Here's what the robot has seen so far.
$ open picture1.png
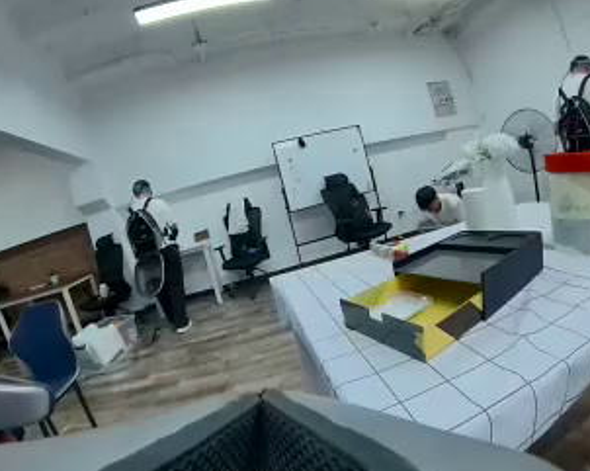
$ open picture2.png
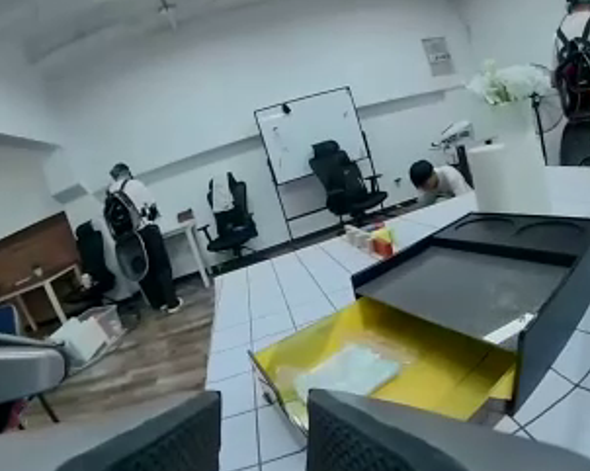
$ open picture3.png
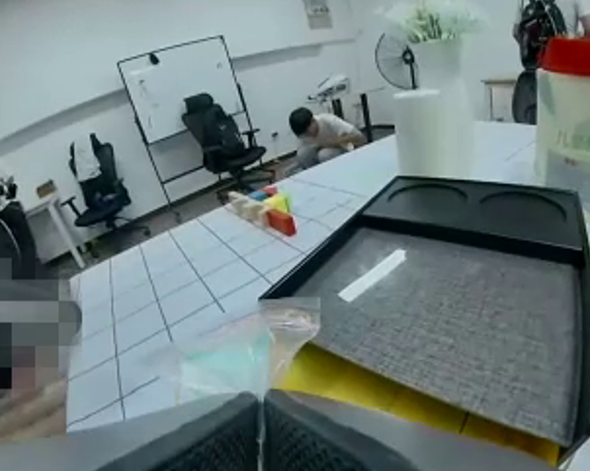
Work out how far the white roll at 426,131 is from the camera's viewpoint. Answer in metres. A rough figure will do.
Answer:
0.4
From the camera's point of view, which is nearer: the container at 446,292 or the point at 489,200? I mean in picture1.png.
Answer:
container at 446,292
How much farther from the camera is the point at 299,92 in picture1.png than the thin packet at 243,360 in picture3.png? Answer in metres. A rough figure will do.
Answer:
3.7
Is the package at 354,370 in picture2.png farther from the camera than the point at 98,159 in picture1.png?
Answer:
no
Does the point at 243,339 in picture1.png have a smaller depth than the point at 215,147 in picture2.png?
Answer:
yes
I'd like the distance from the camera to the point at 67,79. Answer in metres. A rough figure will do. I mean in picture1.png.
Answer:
2.8
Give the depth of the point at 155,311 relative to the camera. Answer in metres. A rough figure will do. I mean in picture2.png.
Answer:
2.9
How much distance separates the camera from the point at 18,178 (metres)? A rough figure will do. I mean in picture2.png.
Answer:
2.7
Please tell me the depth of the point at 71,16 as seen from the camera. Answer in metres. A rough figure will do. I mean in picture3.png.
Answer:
2.1
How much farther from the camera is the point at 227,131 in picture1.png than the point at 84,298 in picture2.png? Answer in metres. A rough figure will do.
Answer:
0.8
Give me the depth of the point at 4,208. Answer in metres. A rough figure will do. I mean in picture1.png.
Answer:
2.9
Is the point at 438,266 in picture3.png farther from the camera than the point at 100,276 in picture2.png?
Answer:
no
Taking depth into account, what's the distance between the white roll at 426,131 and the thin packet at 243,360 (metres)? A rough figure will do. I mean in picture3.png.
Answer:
0.4
